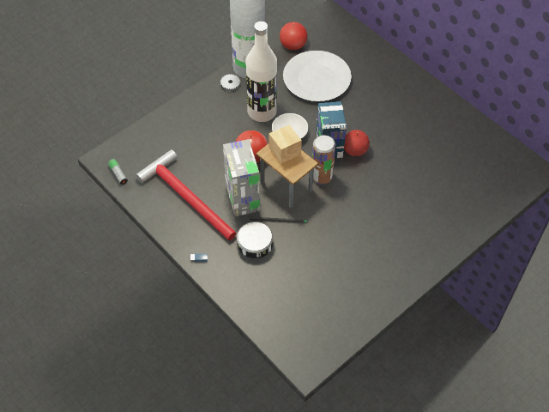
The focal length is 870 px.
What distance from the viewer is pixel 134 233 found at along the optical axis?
3.091 meters

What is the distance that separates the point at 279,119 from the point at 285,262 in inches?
16.19

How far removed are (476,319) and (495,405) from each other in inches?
11.81

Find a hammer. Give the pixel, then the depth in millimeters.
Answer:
[184, 191], 2090 millimeters

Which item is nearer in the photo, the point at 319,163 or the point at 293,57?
the point at 319,163

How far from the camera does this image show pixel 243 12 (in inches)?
84.04

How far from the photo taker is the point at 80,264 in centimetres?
301.7

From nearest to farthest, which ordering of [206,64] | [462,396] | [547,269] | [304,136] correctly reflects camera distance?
[304,136] → [462,396] → [547,269] → [206,64]

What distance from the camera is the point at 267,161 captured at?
2031 mm

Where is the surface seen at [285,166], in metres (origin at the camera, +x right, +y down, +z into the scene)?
(0.025, -0.093, 2.024)

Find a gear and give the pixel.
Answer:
(230, 83)

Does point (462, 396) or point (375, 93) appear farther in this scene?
point (462, 396)

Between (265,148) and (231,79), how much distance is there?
33.4cm

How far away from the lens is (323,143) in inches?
80.09

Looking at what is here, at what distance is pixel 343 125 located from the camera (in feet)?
6.831

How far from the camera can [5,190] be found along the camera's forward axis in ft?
10.472

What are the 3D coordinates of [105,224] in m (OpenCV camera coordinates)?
(-0.603, 0.066, 3.111)

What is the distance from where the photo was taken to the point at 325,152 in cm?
202.4

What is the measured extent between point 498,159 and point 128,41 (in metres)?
1.941
